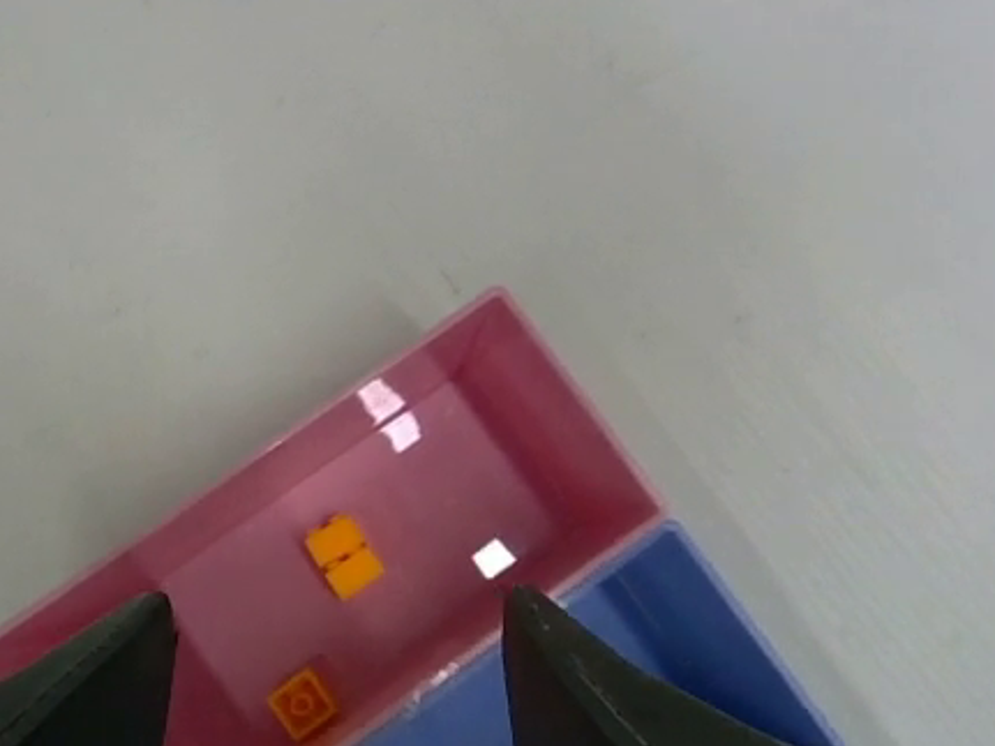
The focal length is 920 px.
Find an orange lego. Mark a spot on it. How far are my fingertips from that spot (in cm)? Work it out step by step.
Where the fingertips would meet: at (337, 612), depth ~ 14.9 cm
Orange lego: at (305, 707), depth ~ 28.7 cm
Forward = object depth - fingertip depth = 28.7 - 14.9 = 13.8 cm
Right of the fingertips ~ -1.5 cm
Down from the fingertips ~ 4.8 cm
Straight-line distance = sqrt(forward**2 + right**2 + down**2) = sqrt(13.8**2 + (-1.5)**2 + 4.8**2) = 14.7 cm
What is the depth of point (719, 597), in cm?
22.9
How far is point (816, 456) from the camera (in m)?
0.31
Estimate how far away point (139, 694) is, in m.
0.13
